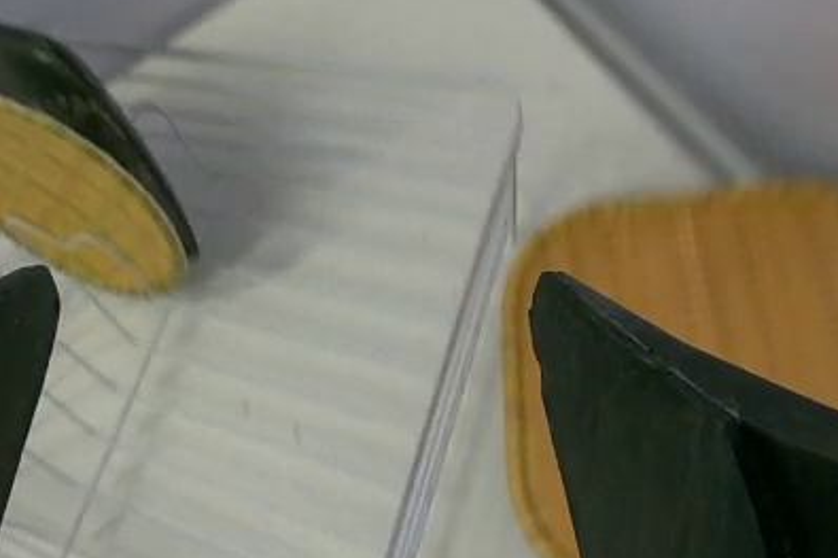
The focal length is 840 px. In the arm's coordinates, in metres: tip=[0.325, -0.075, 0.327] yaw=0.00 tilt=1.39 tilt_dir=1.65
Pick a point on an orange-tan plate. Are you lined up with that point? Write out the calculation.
Orange-tan plate: at (749, 340)
Where the gripper would land if lowered straight down: (560, 511)
Offset right in the picture ≈ 0.098 m
Offset up in the picture ≈ 0.070 m
Picture right, in the arm's axes = (cos(yaw), sin(yaw)) = (cos(0.00), sin(0.00)) = (1.000, 0.000)
Picture up, in the arm's axes = (-sin(yaw), cos(yaw)) = (0.000, 1.000)
Move = offset right × picture right + offset up × picture up = 0.098 × (1.000, 0.000) + 0.070 × (0.000, 1.000) = (0.098, 0.070) m
Goal = tip + move = (0.325, -0.075) + (0.098, 0.070) = (0.423, -0.005) m
Distance to move = √(0.098² + 0.070²) = 0.120 m
Lined up (within 0.02 m)? 0.120 ≥ 0.02, so no
